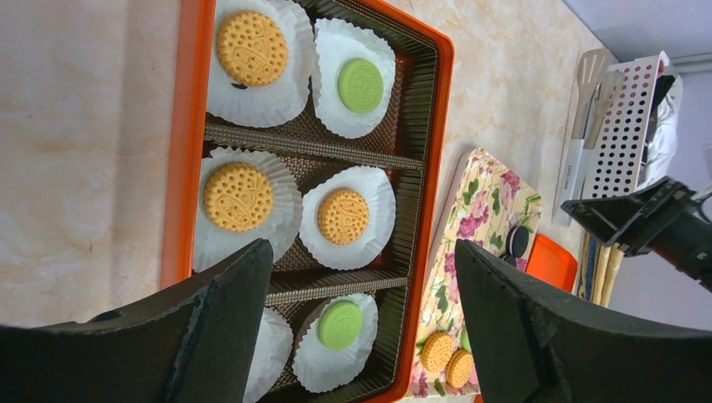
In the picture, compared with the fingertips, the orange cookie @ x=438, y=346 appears lower.
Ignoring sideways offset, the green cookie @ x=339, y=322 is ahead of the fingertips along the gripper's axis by 0.046 m.
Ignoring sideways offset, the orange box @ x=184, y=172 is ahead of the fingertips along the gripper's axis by 0.056 m.
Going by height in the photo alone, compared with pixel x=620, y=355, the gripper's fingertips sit higher.
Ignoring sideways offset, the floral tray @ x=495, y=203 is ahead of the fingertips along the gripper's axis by 0.229 m.
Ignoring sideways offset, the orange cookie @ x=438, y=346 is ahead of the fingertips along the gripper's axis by 0.064 m.
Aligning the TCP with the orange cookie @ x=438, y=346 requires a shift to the right.
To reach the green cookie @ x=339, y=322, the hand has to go left.
